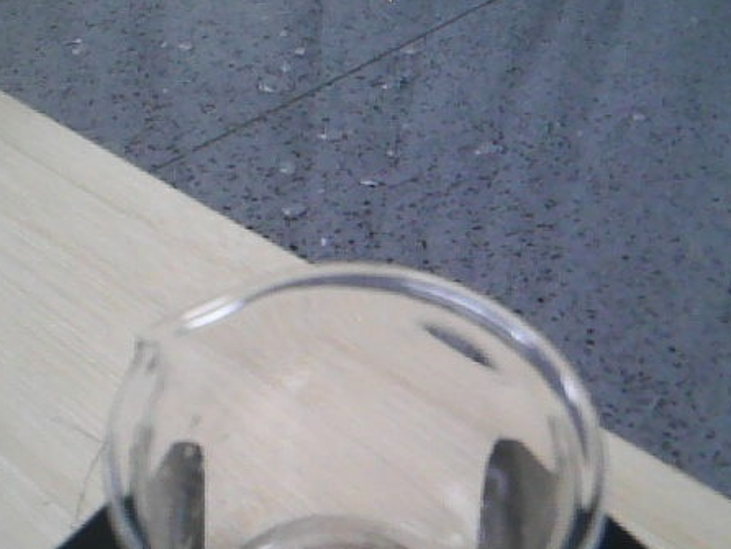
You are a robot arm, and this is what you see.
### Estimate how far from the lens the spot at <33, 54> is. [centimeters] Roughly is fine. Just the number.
31

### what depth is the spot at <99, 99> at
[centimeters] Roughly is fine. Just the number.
29

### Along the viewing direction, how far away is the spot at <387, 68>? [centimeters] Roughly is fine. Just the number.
32

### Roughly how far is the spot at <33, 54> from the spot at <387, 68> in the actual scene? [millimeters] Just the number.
137

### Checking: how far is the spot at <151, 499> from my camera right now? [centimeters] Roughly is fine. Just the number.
9

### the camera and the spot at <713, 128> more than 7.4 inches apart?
Yes

